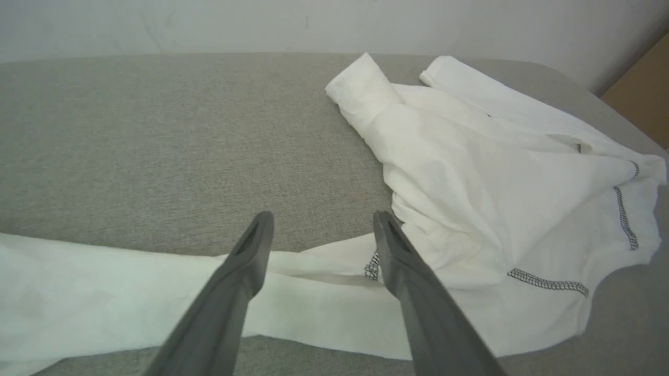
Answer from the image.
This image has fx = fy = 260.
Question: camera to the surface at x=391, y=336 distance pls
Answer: About 14.6 centimetres from the camera.

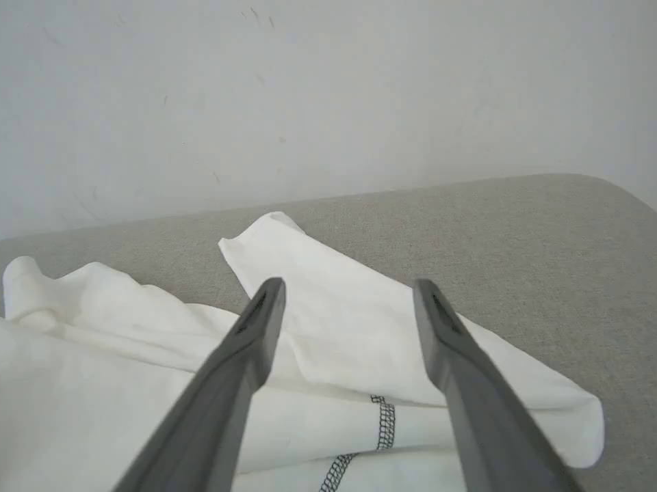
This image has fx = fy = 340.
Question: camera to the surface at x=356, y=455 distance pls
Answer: About 18.9 centimetres from the camera.

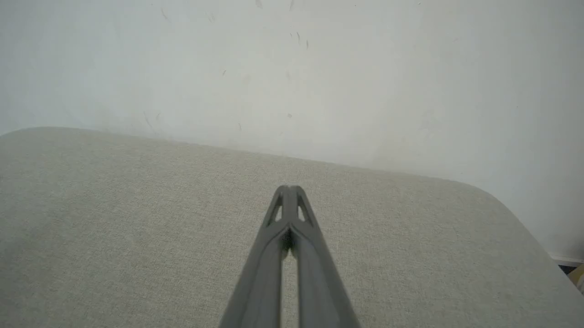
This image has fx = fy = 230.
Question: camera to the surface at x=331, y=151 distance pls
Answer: About 56.8 centimetres from the camera.

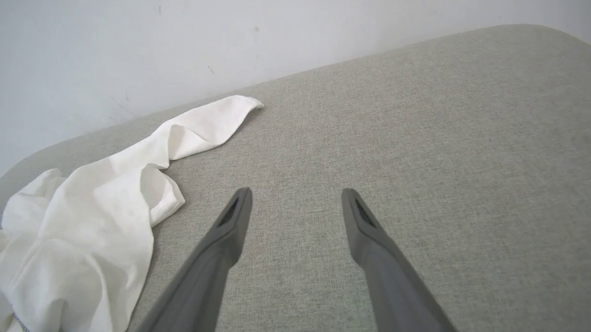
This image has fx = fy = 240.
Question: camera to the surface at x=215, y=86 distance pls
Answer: About 52.6 centimetres from the camera.

